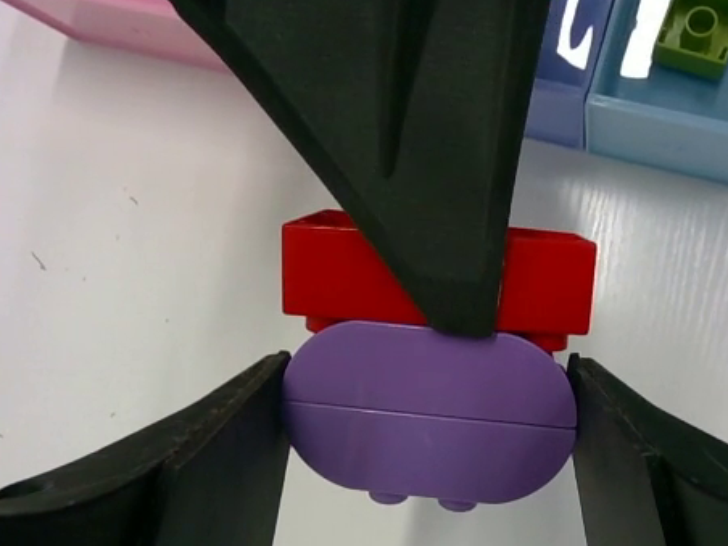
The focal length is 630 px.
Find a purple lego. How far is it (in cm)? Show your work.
Pixel: (397, 411)
Edge pixels: (283, 405), (574, 430)
Size in the image = √((574 - 283)² + (430 - 405)²) = 292 px
Physical size ≈ 6.1 cm
Distance = focal length × physical size / size in the image = 630 × 6.1 / 292 = 13.2 cm
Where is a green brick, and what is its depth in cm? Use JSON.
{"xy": [701, 26], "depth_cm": 27.6}
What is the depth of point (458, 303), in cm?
12.2
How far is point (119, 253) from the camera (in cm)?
34.5
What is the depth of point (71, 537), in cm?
6.2
